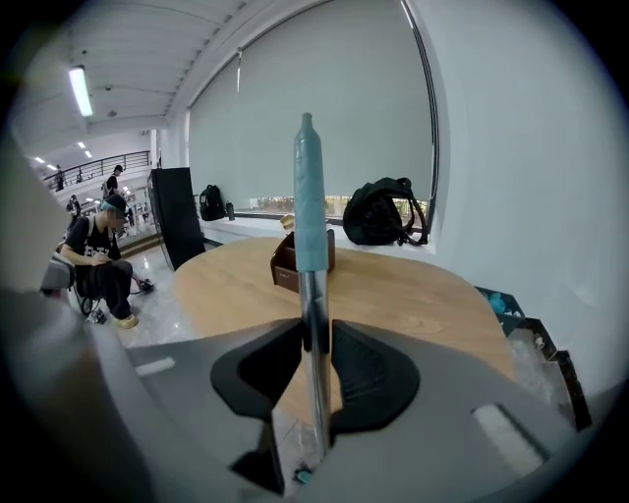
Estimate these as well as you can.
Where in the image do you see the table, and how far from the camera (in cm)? (422, 286), 33 centimetres
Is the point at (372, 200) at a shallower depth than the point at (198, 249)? Yes.
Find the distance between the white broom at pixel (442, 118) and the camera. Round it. This photo doesn't show any white broom.
